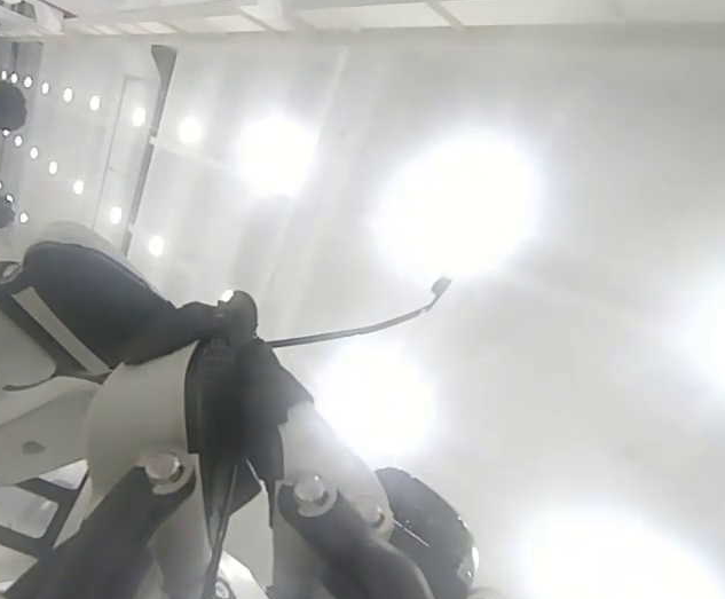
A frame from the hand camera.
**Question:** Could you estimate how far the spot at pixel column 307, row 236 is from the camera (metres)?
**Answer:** 4.43 m.

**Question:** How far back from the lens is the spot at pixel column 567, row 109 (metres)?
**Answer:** 3.33 m.

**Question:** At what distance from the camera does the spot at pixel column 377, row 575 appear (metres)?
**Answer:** 0.07 m.

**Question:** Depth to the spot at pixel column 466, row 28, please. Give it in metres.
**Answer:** 3.79 m.

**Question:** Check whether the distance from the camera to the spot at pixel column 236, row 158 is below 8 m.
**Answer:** Yes.

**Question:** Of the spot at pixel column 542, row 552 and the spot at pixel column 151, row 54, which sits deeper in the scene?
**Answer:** The spot at pixel column 151, row 54.

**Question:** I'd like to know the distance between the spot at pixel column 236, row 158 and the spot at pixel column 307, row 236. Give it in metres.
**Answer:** 1.28 m.

